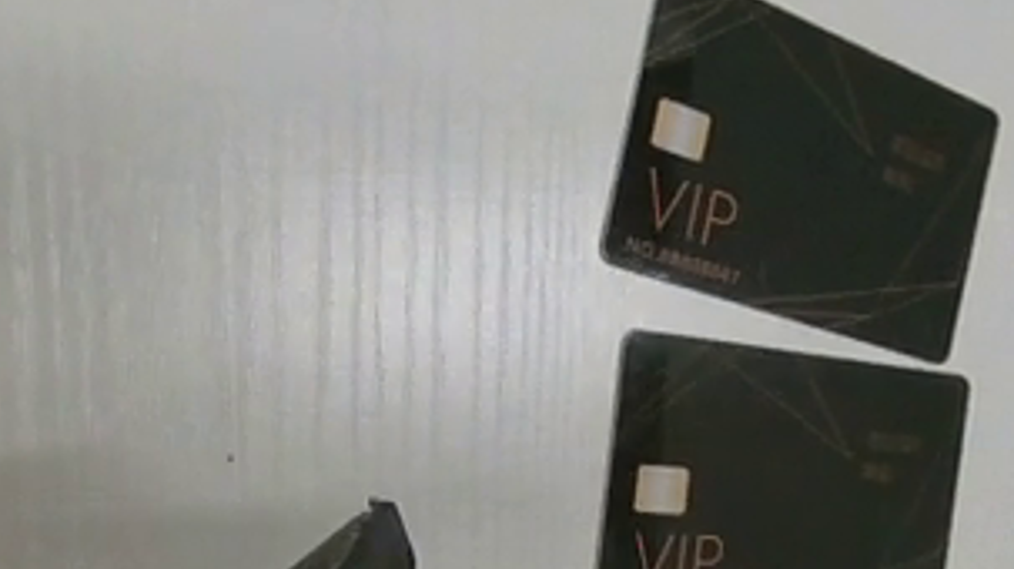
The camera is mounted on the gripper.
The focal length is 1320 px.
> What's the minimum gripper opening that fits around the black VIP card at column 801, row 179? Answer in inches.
~2.0 in
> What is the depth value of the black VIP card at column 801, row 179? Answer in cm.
~24.2 cm
